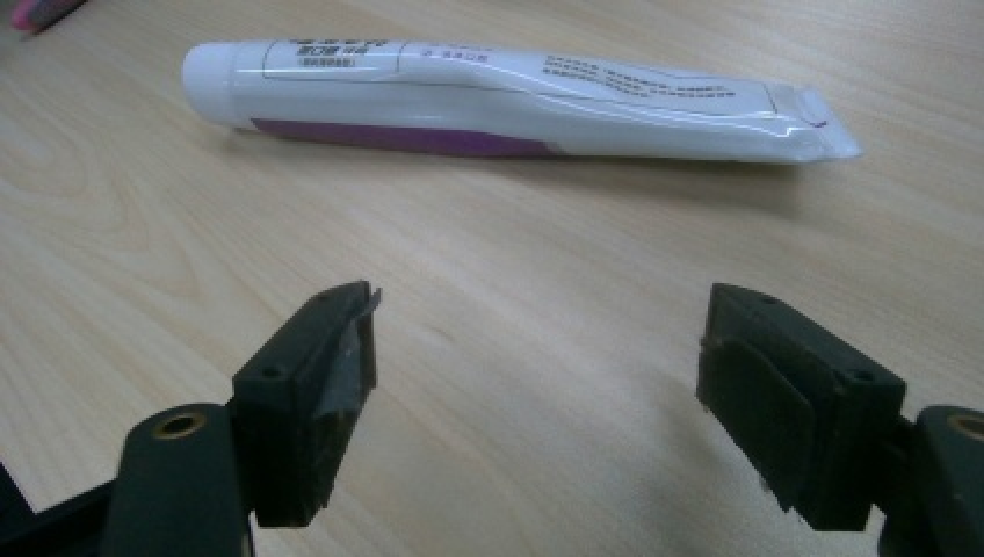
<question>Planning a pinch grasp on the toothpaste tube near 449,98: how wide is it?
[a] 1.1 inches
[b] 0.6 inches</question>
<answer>a</answer>
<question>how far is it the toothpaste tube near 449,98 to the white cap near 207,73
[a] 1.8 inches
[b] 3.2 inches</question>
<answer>b</answer>
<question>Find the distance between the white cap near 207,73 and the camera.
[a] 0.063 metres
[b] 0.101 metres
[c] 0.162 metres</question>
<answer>c</answer>
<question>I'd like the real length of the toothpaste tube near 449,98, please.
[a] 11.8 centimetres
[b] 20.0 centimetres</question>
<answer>b</answer>
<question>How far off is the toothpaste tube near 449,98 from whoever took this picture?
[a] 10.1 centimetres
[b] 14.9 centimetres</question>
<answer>b</answer>
